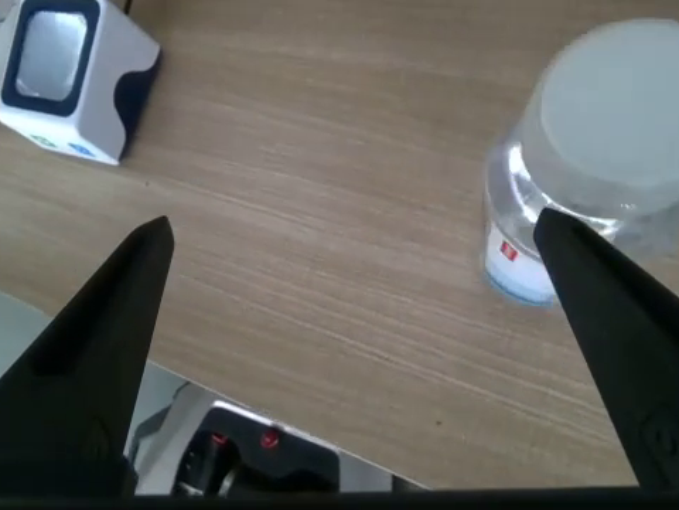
Input: Tell me the distance from the viewpoint to the spot at (262, 394).
Output: about 31.0cm
Input: Find the distance between the spot at (360, 87) and the camera.
Output: about 34.0cm
Input: Next: the spot at (318, 21) or the spot at (514, 475), which is closer to the camera?
Output: the spot at (514, 475)
Input: What is the depth value of the spot at (198, 201)?
Output: about 35.4cm
Input: Distance of the spot at (420, 274) from camera < 50cm?
Output: yes
Input: Tell me the distance from the camera to the spot at (249, 187).
Output: about 34.5cm
